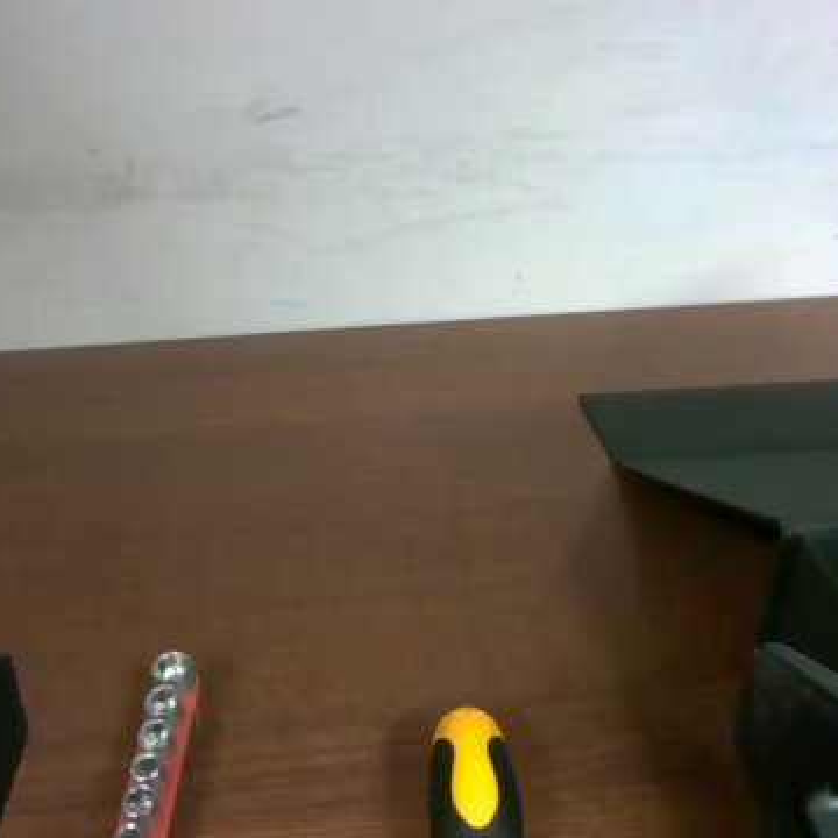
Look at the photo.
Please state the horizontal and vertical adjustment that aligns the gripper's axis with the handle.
Right by 0.028 m; down by 0.131 m
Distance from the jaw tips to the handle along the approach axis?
Approximately 0.091 m
